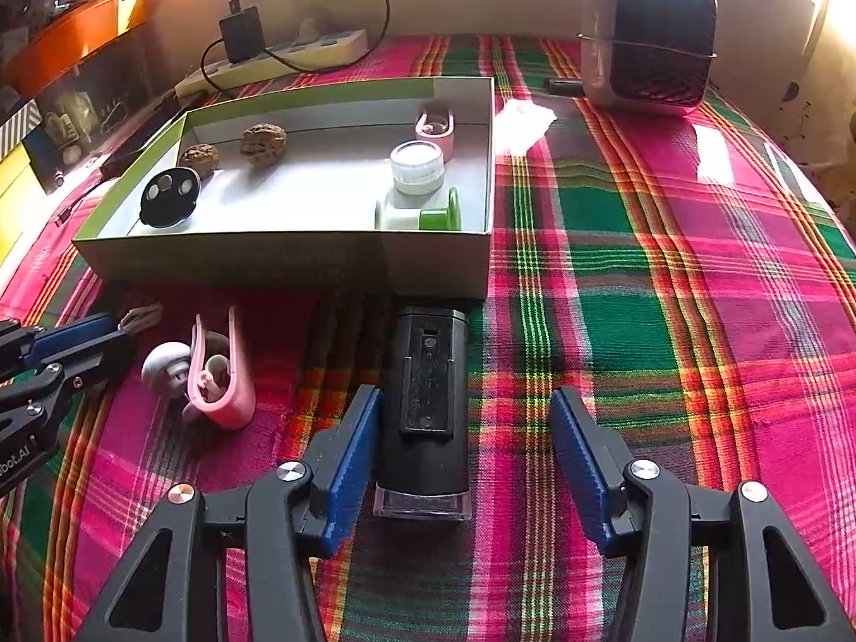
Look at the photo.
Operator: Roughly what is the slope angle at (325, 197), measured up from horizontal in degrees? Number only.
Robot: 2
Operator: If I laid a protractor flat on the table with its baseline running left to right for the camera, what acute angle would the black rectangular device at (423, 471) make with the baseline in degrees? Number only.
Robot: 87
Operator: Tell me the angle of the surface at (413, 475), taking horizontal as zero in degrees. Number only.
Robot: 9
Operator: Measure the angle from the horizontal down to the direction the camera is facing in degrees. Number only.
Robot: 55
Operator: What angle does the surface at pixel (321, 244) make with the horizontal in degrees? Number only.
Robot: 90
